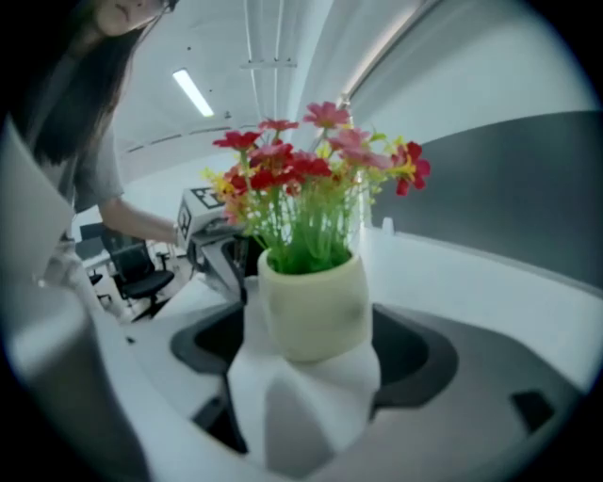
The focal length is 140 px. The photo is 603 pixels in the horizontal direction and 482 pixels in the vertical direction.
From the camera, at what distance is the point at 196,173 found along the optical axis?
282.4 centimetres

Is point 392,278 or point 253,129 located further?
point 253,129

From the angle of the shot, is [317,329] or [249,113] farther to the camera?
[249,113]

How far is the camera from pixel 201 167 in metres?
2.839

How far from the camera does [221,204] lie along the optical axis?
0.196m

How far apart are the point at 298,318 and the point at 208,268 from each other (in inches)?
4.75

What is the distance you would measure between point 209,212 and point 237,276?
0.103m

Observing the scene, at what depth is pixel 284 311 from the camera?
90 millimetres

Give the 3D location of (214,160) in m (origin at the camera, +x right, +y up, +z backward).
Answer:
(-2.178, 1.913, -2.908)

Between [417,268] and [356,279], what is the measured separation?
19.4cm

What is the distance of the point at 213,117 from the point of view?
2.394 metres

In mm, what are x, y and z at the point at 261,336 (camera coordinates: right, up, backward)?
(-44, -106, -131)

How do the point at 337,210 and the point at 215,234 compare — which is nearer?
the point at 337,210

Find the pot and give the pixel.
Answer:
[316,306]

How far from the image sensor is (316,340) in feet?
0.293

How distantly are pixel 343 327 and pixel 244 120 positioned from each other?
414.4 centimetres

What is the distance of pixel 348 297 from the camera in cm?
8.8

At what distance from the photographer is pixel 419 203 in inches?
11.85
